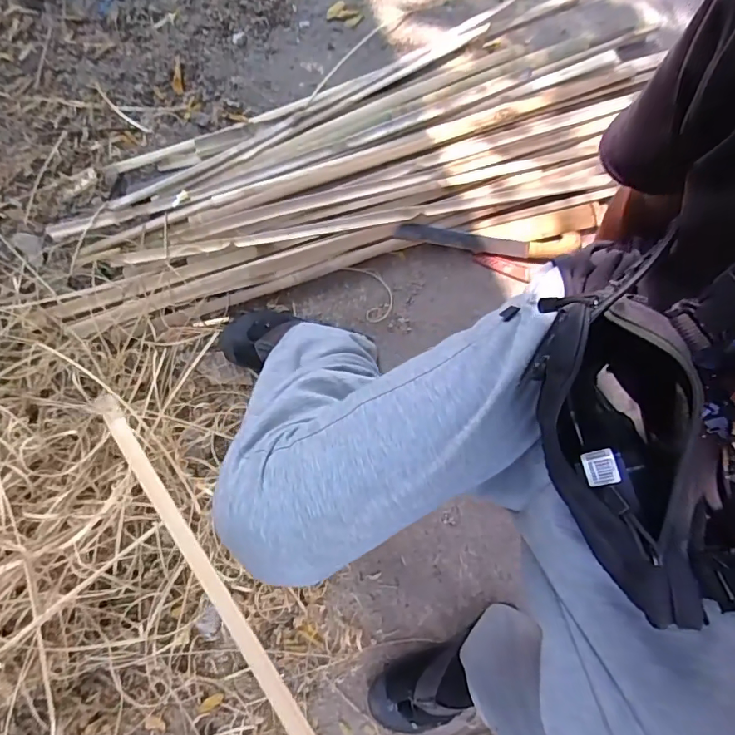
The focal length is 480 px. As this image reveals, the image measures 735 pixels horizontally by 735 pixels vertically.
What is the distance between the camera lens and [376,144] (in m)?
0.875

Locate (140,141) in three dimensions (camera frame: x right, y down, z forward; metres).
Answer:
(-0.426, -0.424, 0.901)

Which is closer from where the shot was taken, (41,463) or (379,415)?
(379,415)

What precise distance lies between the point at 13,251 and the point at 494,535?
93.7 cm

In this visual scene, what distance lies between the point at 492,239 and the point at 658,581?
65.3cm

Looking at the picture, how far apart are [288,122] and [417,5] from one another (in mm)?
392

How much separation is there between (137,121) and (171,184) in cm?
17.2

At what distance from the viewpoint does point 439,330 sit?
0.850 metres

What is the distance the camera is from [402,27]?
0.956 metres

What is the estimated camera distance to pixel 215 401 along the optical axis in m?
0.790

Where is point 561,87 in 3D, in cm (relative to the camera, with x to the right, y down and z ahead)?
(36.2, -52.2, 89.5)

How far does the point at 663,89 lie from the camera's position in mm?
340

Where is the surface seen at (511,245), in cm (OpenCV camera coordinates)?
(25.7, -21.7, 85.7)

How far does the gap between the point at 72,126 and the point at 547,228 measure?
88.9cm

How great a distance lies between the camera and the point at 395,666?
2.422 ft

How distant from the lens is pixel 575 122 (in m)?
0.883

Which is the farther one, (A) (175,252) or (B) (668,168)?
(A) (175,252)

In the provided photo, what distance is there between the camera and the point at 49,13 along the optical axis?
0.958 metres

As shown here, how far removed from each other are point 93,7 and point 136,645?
118.0 cm

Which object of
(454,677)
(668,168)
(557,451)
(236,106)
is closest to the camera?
(557,451)

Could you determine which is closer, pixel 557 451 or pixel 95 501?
pixel 557 451

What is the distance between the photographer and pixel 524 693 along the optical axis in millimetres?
588

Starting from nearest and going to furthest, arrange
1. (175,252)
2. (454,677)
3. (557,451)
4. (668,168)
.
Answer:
(557,451)
(668,168)
(454,677)
(175,252)
